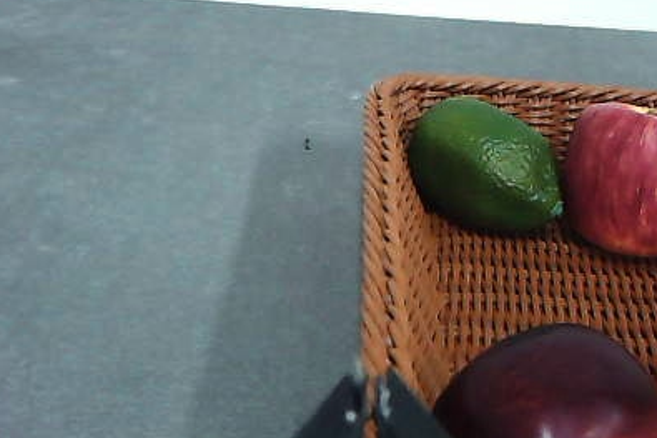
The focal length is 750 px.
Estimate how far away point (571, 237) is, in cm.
37.9
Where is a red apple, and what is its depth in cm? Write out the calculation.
Pixel: (646, 169)
Edges: (634, 253), (651, 109)
Span in pixels = √((651 - 634)² + (253 - 109)²) = 145 px
True span ≈ 6.5 cm
Distance from the camera = focal length · true span / span in pixels = 750 · 6.5 / 145 = 33.6 cm
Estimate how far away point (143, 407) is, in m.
0.279
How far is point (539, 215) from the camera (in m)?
0.352
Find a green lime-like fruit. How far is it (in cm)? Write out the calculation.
Pixel: (483, 165)
Edges: (413, 133), (562, 207)
Span in pixels = √((562 - 413)² + (207 - 133)²) = 166 px
True span ≈ 8.1 cm
Distance from the camera = focal length · true span / span in pixels = 750 · 8.1 / 166 = 36.6 cm
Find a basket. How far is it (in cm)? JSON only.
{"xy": [449, 288], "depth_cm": 33.5}
